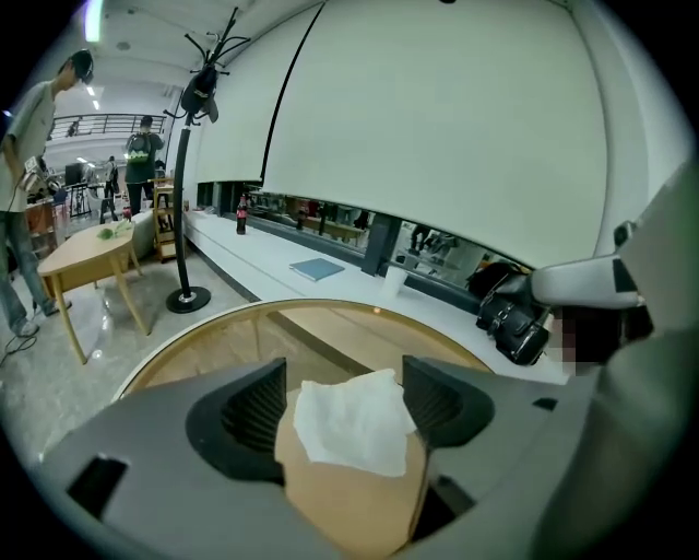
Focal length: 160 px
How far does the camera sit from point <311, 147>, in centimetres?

69.6 centimetres.

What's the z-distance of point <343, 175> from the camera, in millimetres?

663 millimetres.

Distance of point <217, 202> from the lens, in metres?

1.364 metres.

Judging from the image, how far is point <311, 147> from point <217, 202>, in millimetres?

1356 millimetres.

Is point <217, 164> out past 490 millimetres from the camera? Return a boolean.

True

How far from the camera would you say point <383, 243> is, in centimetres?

71.4 centimetres.

